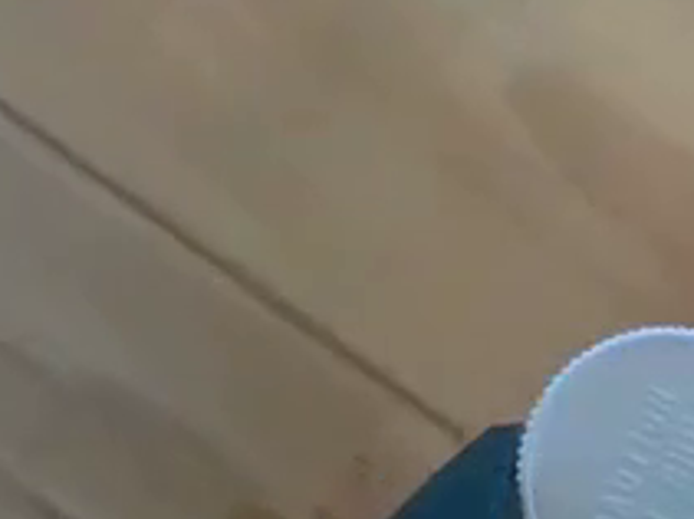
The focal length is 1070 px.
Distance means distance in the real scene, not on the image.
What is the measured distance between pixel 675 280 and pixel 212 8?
0.124m

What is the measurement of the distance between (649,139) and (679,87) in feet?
0.051

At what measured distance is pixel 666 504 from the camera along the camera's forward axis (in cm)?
8.2

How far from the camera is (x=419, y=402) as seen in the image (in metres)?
0.218

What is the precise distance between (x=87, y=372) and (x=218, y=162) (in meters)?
0.168

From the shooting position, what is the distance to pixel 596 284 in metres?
0.220

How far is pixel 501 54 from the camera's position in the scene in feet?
0.805

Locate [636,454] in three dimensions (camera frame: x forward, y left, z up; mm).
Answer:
(84, -23, -16)

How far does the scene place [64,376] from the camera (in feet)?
1.274

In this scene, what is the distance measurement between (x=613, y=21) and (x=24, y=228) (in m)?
0.246

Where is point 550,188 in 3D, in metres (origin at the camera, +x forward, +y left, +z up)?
(0.230, -0.045, 0.015)

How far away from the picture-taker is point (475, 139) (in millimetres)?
237

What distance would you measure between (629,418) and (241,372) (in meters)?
0.303

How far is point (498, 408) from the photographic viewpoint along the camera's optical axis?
21.3cm

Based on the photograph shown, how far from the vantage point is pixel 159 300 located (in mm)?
395

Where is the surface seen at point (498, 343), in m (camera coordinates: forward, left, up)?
(0.218, -0.032, -0.017)

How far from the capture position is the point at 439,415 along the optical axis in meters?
0.215

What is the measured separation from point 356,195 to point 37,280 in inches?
7.94
